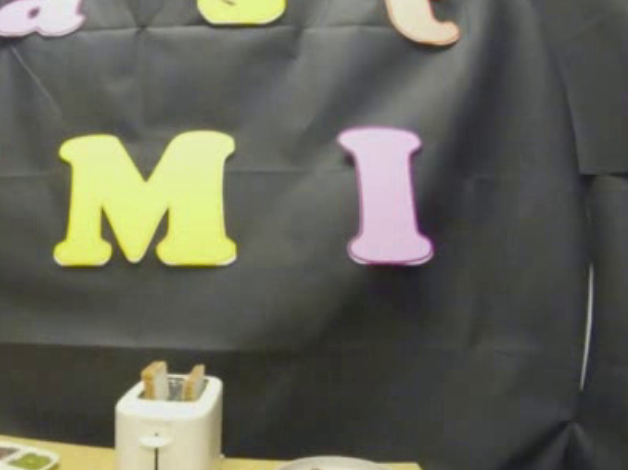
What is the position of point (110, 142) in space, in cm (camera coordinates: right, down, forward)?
(-39.9, -23.0, 97.8)

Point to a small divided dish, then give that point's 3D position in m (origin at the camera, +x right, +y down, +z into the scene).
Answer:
[2,459], at (-0.468, 0.388, 0.602)

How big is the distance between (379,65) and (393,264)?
0.488 m

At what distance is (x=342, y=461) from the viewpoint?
74.3 centimetres

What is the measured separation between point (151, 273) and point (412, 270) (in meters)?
0.495

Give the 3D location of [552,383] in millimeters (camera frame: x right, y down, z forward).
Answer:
(529, 306, 963)

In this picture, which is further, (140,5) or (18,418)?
(140,5)

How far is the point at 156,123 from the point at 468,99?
0.661 meters

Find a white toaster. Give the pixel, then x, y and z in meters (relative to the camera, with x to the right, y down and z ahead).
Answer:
[162,459], at (-0.171, 0.305, 0.536)

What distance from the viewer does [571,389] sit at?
3.168 ft

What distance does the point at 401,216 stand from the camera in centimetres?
98.1

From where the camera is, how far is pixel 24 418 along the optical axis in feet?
2.635

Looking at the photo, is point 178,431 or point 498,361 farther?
point 498,361

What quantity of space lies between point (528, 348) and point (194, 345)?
26.61 inches

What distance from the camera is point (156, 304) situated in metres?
0.903

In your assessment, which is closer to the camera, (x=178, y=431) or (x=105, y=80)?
(x=178, y=431)

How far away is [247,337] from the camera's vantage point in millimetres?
906

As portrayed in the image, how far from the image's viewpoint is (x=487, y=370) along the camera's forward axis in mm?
952

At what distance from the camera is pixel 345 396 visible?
91.2cm
